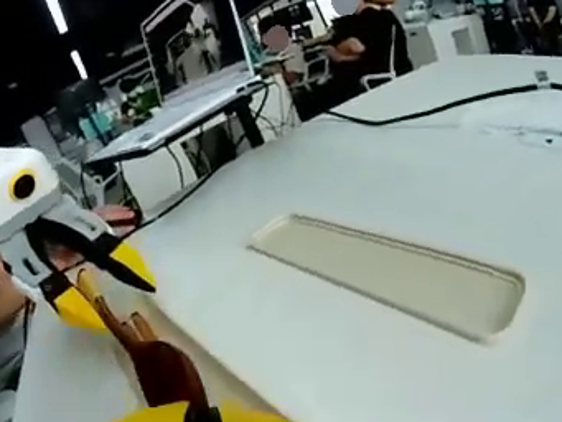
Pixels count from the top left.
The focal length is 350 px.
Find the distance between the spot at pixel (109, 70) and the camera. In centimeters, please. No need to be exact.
around 410cm

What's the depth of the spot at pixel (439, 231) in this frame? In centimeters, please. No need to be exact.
around 25cm

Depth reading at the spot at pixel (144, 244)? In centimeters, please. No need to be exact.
around 43cm

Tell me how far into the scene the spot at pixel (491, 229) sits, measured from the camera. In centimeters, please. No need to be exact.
around 22cm

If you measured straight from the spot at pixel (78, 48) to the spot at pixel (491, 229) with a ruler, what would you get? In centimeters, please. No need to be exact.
around 516cm

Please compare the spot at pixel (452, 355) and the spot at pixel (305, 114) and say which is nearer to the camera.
the spot at pixel (452, 355)

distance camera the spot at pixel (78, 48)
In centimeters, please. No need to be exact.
around 384cm

